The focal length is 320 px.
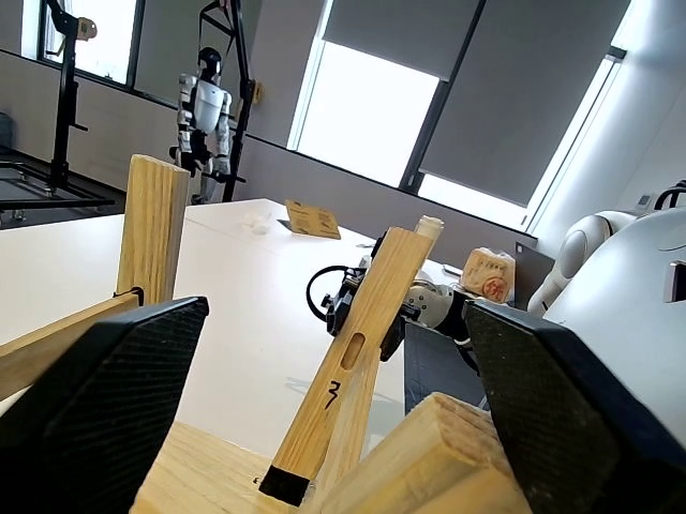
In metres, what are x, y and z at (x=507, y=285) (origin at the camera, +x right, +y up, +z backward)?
(0.534, -0.017, -1.055)

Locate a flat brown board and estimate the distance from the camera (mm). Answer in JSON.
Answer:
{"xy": [306, 220], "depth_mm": 1133}

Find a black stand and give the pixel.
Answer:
[242, 71]

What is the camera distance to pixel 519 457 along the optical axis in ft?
0.24

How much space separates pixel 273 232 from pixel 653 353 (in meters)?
0.97

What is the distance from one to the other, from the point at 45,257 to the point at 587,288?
65.5 centimetres

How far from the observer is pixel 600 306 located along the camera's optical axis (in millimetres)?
164

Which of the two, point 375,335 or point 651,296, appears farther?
point 375,335

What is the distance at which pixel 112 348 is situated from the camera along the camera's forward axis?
60mm

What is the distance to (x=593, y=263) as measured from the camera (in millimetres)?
192

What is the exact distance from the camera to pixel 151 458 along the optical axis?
0.07m

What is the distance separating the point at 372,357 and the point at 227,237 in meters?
0.69

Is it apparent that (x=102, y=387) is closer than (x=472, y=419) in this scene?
Yes

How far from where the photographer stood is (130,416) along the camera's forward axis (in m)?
0.06

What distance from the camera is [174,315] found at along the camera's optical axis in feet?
0.27

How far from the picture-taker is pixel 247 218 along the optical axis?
105.1 cm

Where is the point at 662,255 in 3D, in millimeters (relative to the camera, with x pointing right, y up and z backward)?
(149, 12, -151)

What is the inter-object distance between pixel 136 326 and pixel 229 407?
326 millimetres

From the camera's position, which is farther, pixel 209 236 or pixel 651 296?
pixel 209 236
